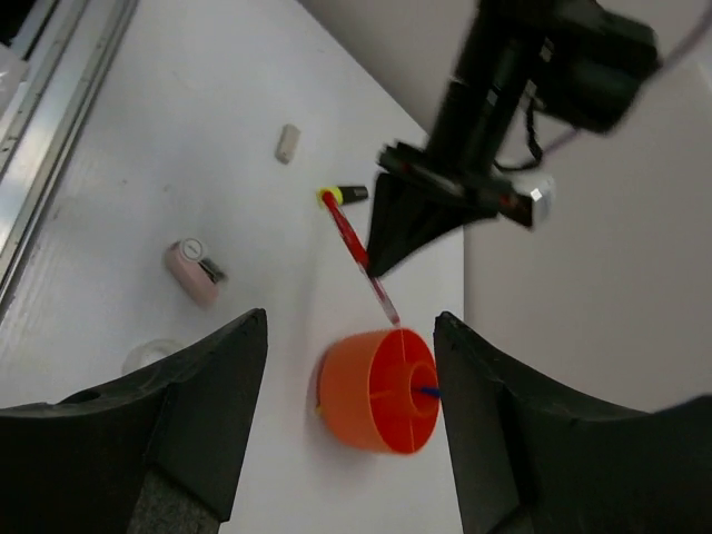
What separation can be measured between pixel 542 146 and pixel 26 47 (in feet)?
2.799

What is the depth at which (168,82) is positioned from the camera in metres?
0.461

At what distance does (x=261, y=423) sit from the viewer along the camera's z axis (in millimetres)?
466

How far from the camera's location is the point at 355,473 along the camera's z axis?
55.5 cm

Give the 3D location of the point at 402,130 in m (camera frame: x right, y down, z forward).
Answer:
(0.068, -0.249, 0.818)

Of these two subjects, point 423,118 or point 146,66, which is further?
point 423,118

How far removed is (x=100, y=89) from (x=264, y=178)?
0.190m

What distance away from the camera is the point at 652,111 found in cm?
77.6

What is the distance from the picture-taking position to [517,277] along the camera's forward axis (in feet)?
2.754

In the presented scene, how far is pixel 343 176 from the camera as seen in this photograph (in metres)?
0.655

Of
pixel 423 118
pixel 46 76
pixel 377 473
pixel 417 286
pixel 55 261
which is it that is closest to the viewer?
pixel 55 261

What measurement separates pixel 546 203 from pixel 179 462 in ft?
1.199

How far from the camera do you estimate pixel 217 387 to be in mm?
101

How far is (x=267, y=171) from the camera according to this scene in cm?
54.3

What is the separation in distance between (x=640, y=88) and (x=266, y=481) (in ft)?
1.561

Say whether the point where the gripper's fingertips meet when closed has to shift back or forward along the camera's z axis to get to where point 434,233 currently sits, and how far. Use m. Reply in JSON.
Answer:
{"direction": "forward", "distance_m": 0.195}

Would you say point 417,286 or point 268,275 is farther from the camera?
point 417,286

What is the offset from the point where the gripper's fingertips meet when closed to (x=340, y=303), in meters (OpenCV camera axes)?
(-0.028, 0.035, 0.449)

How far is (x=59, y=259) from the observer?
0.352 m

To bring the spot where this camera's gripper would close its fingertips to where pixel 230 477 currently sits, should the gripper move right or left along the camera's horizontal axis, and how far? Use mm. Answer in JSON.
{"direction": "left", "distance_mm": 29}

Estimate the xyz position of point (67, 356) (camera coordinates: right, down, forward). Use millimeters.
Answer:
(-237, 74, 343)

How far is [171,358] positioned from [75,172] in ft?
1.176

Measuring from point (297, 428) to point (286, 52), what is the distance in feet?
1.647

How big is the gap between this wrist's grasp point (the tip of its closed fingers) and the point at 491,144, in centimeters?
21.5

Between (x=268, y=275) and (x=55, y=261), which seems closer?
(x=55, y=261)

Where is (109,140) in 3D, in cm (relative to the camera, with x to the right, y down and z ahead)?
(-23.9, -11.5, 40.3)

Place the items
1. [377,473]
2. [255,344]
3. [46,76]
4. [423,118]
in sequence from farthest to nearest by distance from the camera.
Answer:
[423,118]
[377,473]
[46,76]
[255,344]
